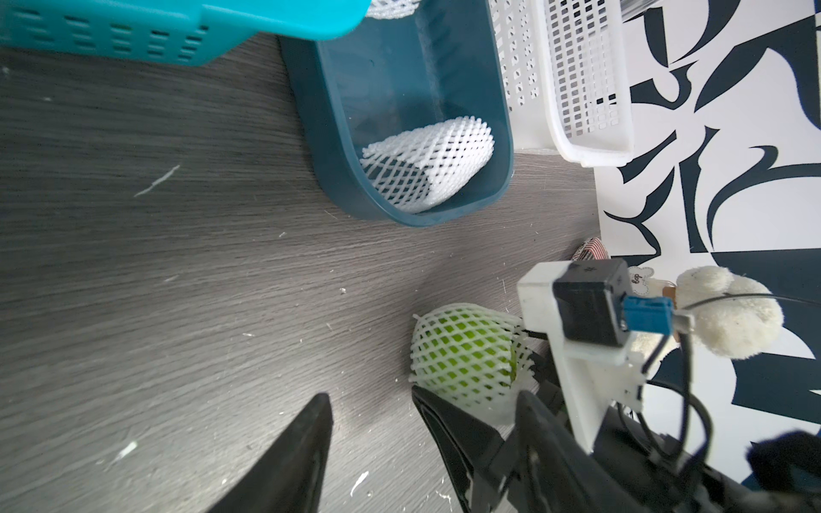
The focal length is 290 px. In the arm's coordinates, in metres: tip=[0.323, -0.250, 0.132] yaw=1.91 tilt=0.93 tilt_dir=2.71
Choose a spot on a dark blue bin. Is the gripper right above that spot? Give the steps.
Dark blue bin: at (337, 134)
Going straight down, the gripper lands at: (294, 356)
Offset right in the picture ≈ -0.010 m (as if seen from straight overhead; perspective puts the point's pixel right of the landing spot)
Offset up in the picture ≈ 0.106 m
Picture right, in the arm's axes = (cos(yaw), sin(yaw)) = (cos(1.91), sin(1.91)) = (-0.333, 0.943)
Picture up, in the arm's axes = (-sin(yaw), cos(yaw)) = (-0.943, -0.333)
Move = offset right × picture right + offset up × picture up = -0.010 × (-0.333, 0.943) + 0.106 × (-0.943, -0.333) = (-0.097, -0.045) m
New position = tip + move = (0.323, -0.250) + (-0.097, -0.045) = (0.226, -0.295) m
Length of the move = √((-0.097)² + (-0.045)²) = 0.107 m
Lined up (within 0.02 m)? 0.107 ≥ 0.02, so no
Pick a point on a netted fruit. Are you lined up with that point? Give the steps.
Netted fruit: at (463, 350)
Going straight down, the gripper lands at: (294, 356)
Offset right in the picture ≈ 0.097 m
Offset up in the picture ≈ -0.002 m
Picture right, in the arm's axes = (cos(yaw), sin(yaw)) = (cos(1.91), sin(1.91)) = (-0.333, 0.943)
Picture up, in the arm's axes = (-sin(yaw), cos(yaw)) = (-0.943, -0.333)
Move = offset right × picture right + offset up × picture up = 0.097 × (-0.333, 0.943) + (-0.002) × (-0.943, -0.333) = (-0.030, 0.092) m
New position = tip + move = (0.323, -0.250) + (-0.030, 0.092) = (0.293, -0.158) m
Length of the move = √((-0.030)² + 0.092²) = 0.097 m
Lined up (within 0.02 m)? 0.097 ≥ 0.02, so no
